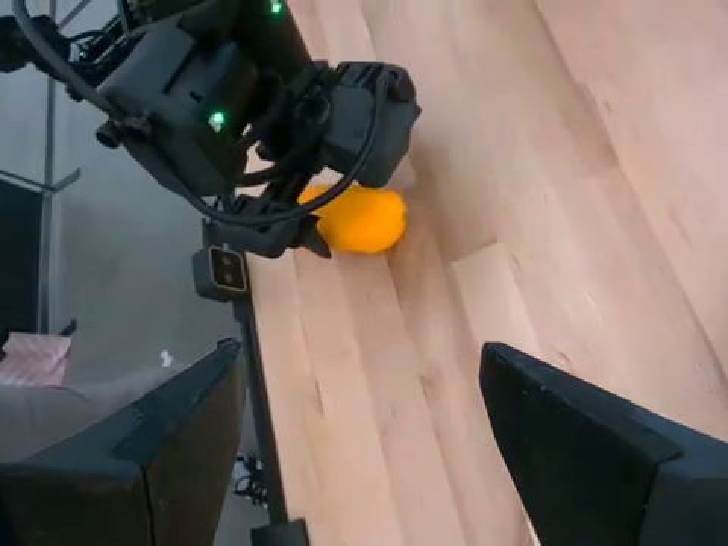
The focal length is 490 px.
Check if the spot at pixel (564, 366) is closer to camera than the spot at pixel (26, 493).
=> no
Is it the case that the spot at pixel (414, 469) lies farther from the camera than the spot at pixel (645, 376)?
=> yes
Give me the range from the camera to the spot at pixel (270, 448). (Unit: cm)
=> 44.0 cm
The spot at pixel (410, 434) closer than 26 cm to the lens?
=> no
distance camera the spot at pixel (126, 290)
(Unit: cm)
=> 196.7 cm
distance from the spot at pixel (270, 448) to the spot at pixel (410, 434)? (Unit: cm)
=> 13.7 cm
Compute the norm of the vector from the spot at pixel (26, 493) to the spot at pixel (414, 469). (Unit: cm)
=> 37.1 cm
